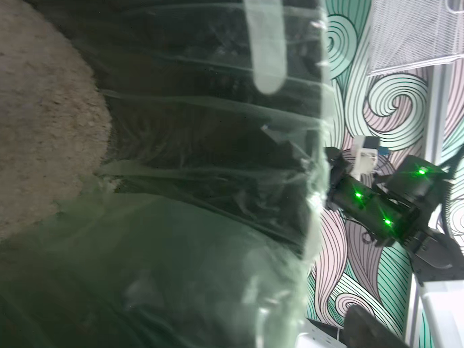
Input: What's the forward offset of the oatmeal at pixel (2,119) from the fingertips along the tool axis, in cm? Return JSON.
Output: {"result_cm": 10.5}
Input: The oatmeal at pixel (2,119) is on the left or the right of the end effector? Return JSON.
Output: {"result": "left"}
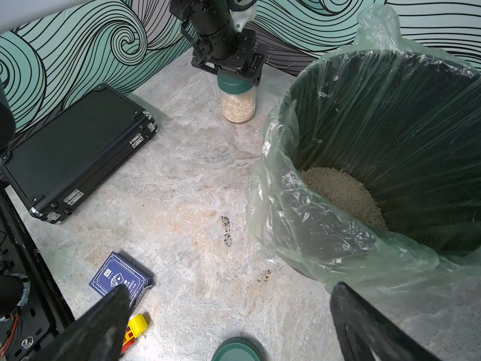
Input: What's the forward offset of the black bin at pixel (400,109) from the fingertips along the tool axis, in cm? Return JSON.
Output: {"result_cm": 18.7}
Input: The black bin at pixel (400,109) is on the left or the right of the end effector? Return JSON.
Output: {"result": "right"}
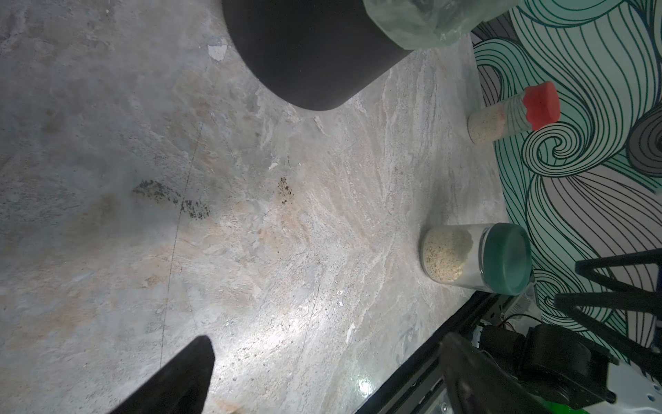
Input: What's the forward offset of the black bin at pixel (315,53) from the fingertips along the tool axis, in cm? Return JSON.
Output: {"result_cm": 16.7}
